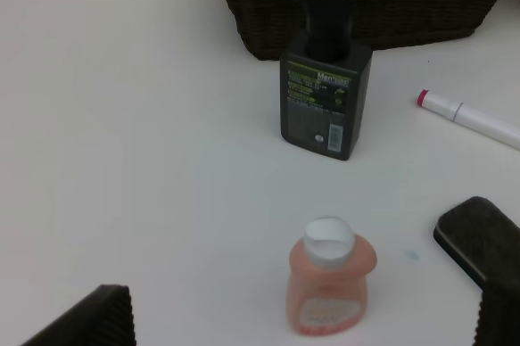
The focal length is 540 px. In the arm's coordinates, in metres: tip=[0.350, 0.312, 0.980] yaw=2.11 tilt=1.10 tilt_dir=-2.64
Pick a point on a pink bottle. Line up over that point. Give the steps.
Pink bottle: at (327, 276)
Spot straight below the gripper: below the picture
Gap right in the picture ~ 0.031 m
Gap up in the picture ~ 0.098 m
Picture right, in the arm's axes = (cos(yaw), sin(yaw)) = (cos(2.11), sin(2.11)) = (-0.513, 0.858)
Picture up, in the arm's axes = (-sin(yaw), cos(yaw)) = (-0.858, -0.513)
Move = gap right * picture right + gap up * picture up = 0.031 * (-0.513, 0.858) + 0.098 * (-0.858, -0.513) = (-0.100, -0.024) m
Goal = tip + move = (0.350, 0.312) + (-0.100, -0.024) = (0.250, 0.288) m
Distance to move = sqrt((-0.100)**2 + (-0.024)**2) = 0.103 m
Lined up to begin with (within 0.02 m)? 0.103 >= 0.02, so no
